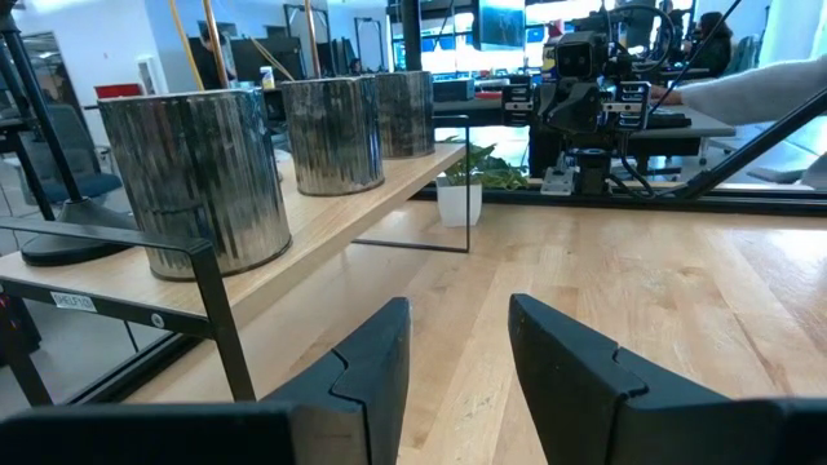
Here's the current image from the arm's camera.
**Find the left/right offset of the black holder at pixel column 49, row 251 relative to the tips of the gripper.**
22.1 cm left, approximately.

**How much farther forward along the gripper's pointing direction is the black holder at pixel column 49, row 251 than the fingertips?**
About 12.3 cm along the axis.

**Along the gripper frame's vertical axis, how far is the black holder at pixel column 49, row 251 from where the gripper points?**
Shift 3.3 cm down.

